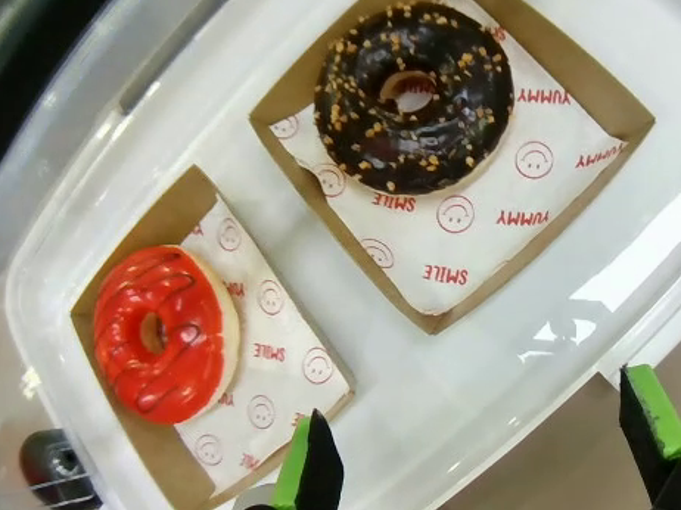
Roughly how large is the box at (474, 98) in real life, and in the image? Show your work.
Physical span ≈ 13.8 cm
Opposite edges: (336, 237), (551, 22)
Apparent span = √((551 - 336)² + (237 - 22)²) = 304 px
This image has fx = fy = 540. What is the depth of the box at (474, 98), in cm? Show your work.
Depth = focal length × physical span / apparent span = 540 × 13.8 / 304 = 24.5 cm
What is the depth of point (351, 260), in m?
0.25
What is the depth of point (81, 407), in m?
0.27
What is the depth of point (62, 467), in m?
0.24
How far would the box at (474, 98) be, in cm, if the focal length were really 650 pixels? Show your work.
Depth = focal length × physical span / apparent span = 650 × 13.8 / 304 = 29.5 cm
